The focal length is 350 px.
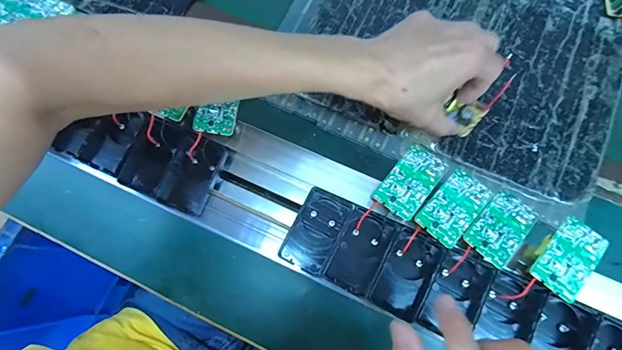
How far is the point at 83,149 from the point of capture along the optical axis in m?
0.340

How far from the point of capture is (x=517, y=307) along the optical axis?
0.307 m

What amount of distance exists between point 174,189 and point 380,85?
0.211 meters

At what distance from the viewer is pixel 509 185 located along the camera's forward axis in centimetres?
37.8

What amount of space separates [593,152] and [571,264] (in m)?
0.168

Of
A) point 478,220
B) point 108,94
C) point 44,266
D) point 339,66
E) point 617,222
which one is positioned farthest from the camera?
point 44,266

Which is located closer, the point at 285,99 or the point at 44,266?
the point at 285,99

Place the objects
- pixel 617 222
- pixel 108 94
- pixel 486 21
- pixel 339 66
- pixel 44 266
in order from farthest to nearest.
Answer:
pixel 44 266
pixel 486 21
pixel 617 222
pixel 339 66
pixel 108 94

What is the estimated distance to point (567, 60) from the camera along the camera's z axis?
418 mm

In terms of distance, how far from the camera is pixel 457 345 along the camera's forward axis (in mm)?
195

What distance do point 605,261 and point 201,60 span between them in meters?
0.433

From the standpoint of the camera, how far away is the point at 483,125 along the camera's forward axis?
396mm

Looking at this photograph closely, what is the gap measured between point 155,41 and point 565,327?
39.1 centimetres

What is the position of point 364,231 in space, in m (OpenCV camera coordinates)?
(0.050, 0.053, 0.328)

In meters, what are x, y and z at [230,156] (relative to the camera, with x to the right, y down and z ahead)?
(-0.081, -0.019, 0.352)

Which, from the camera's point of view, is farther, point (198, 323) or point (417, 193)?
point (198, 323)

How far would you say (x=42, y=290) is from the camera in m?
0.526

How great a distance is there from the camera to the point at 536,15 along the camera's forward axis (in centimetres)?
43.6

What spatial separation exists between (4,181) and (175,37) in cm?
13.9

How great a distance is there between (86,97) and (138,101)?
32mm

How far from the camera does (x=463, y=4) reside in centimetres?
44.0

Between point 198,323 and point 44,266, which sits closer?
point 198,323

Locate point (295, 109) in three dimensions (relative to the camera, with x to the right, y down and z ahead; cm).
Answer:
(-1.8, -7.8, 41.4)
